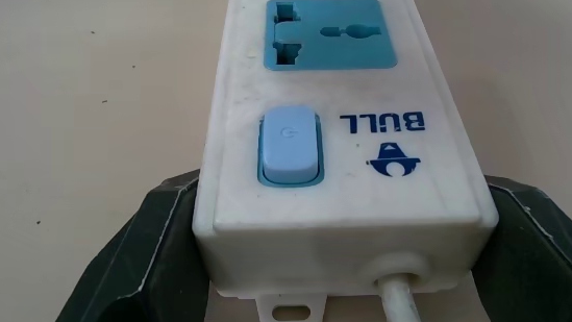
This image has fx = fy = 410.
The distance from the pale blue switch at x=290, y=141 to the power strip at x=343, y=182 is 1.2 cm.
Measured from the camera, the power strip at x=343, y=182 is 7.5 cm away.
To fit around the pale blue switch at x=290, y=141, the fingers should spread 1.0 cm.
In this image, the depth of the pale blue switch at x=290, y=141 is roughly 7.6 cm.
